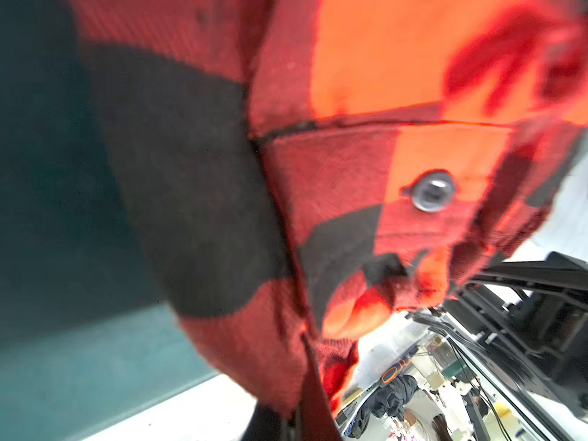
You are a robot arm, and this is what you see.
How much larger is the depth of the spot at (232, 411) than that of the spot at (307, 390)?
approximately 118 mm
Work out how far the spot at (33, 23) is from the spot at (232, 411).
approximately 222 mm
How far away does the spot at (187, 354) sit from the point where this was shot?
approximately 110 mm
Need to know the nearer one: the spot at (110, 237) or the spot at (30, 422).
the spot at (110, 237)
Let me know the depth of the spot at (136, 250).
approximately 66 mm
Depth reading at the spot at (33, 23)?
approximately 35 mm
